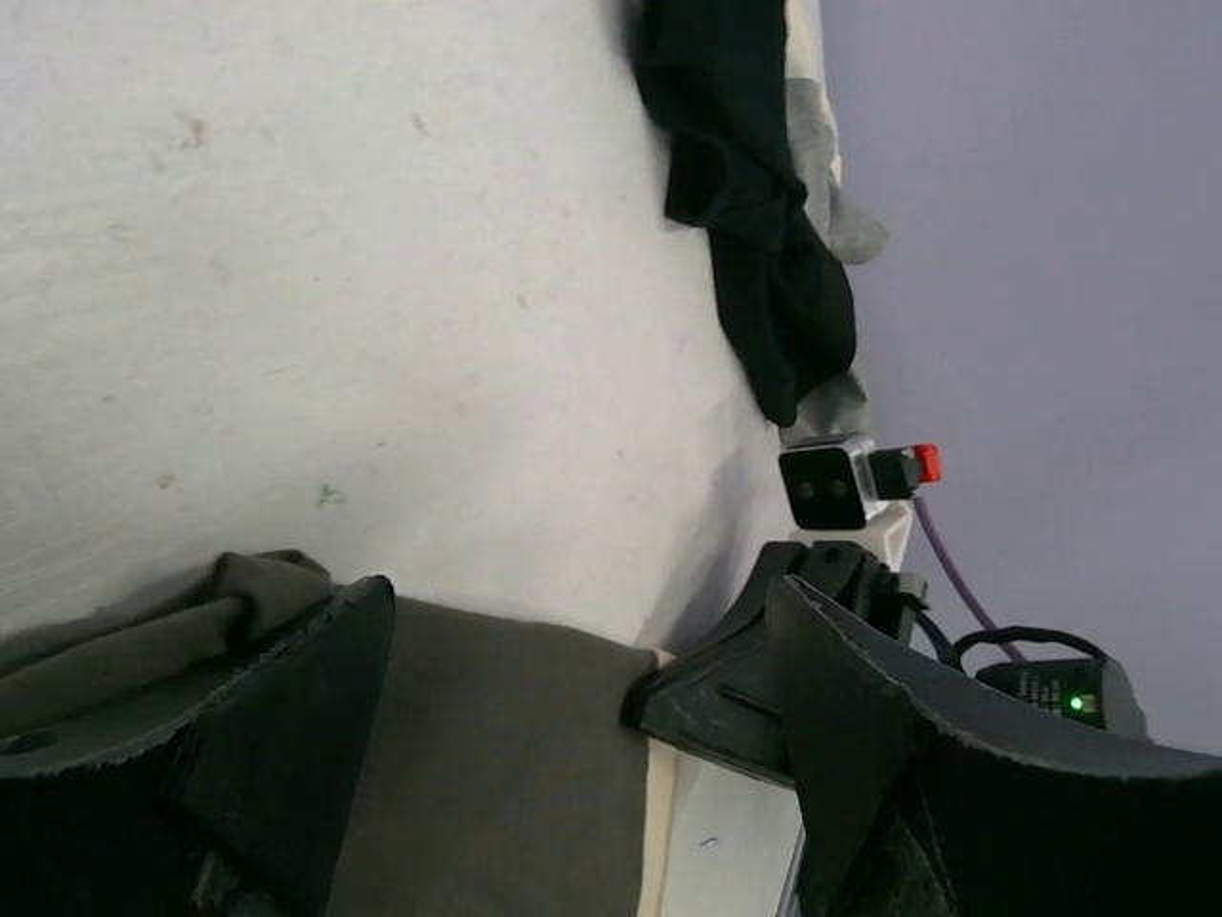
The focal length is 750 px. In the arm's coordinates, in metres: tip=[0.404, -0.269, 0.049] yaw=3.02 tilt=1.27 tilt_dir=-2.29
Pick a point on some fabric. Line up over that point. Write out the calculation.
Fabric: pixel (497, 765)
Going straight down, the gripper lands at: (418, 577)
Offset right in the image ≈ 0.028 m
Offset up in the image ≈ -0.050 m
Image right, in the arm's axes = (cos(yaw), sin(yaw)) = (cos(3.02), sin(3.02)) = (-0.993, 0.121)
Image up, in the arm's axes = (-sin(yaw), cos(yaw)) = (-0.121, -0.993)
Move = offset right × image right + offset up × image up = 0.028 × (-0.993, 0.121) + (-0.050) × (-0.121, -0.993) = (-0.022, 0.053) m
Target = tip + move = (0.404, -0.269) + (-0.022, 0.053) = (0.382, -0.216) m
Distance to move = √((-0.022)² + 0.053²) = 0.057 m
Lined up already (within 0.02 m)? 0.057 ≥ 0.02, so no
